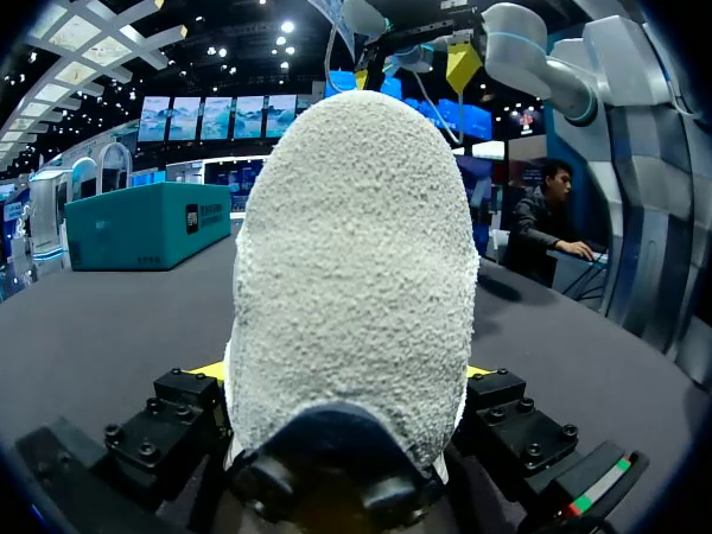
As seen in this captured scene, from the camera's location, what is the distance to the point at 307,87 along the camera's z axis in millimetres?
4232

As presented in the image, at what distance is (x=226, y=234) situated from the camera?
604 millimetres

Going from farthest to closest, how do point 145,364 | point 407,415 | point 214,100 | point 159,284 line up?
point 214,100, point 159,284, point 145,364, point 407,415

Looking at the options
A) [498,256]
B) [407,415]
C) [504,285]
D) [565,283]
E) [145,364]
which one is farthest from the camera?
[498,256]

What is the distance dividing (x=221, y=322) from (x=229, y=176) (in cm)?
532.3

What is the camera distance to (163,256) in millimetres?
308

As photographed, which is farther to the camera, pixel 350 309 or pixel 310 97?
pixel 310 97

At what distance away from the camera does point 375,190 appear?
0.053 m

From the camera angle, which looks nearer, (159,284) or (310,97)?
(159,284)

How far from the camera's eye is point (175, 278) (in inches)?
11.45

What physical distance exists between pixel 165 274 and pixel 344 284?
1.244 ft

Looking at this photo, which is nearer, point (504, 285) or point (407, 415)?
point (407, 415)

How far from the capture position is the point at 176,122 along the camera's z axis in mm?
3719

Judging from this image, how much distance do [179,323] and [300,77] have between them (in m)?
5.690

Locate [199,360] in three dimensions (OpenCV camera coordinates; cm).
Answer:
(-10.9, 6.5, 14.2)

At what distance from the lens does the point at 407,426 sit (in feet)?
0.161

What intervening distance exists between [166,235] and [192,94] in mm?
5816

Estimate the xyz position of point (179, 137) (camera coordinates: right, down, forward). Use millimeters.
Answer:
(-3758, -2814, 3870)

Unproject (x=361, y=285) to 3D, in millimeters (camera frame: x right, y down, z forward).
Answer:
(1, 4, 51)

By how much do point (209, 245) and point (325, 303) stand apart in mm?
551

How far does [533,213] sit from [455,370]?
1500 millimetres

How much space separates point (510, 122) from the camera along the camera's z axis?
3.503m

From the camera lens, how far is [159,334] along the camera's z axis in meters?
0.161
